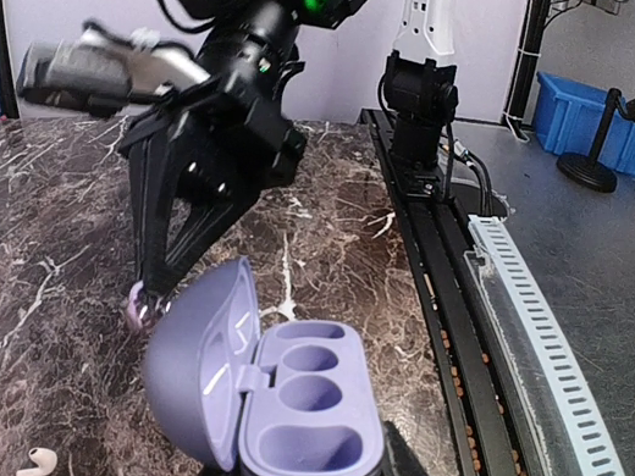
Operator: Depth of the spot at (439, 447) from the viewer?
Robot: 24.0 cm.
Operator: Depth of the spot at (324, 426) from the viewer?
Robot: 7.3 cm.
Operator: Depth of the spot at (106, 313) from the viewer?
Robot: 30.4 cm.
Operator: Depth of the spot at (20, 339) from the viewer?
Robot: 26.7 cm.
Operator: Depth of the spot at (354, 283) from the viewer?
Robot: 36.3 cm.
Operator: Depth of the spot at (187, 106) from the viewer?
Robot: 19.6 cm.
